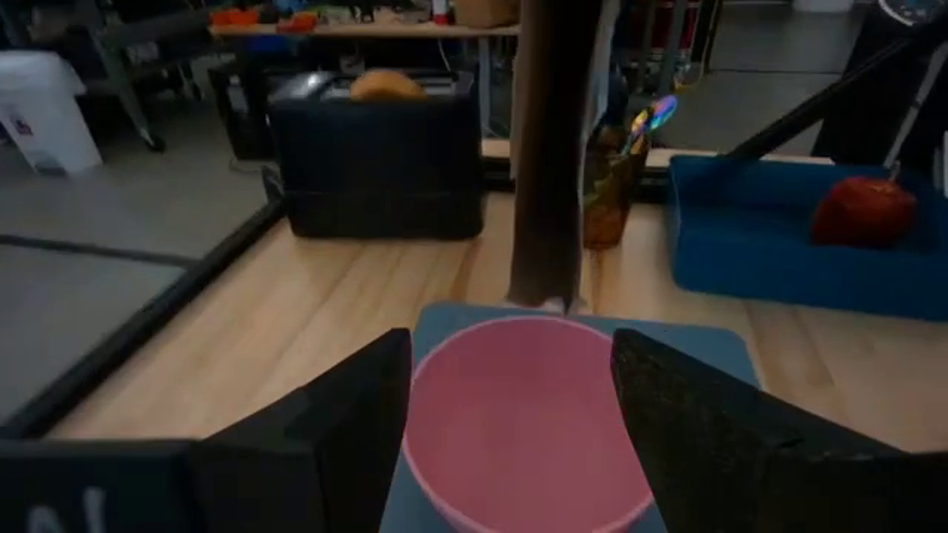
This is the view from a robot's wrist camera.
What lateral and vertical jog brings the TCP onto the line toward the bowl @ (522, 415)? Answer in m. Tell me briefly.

Adjust 0.019m to the right and 0.143m down.

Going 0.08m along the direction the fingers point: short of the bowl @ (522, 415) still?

yes

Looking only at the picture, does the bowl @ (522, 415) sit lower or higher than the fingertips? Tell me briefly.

In the picture, the bowl @ (522, 415) appears lower than the fingertips.

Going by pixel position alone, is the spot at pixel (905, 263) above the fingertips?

Yes.

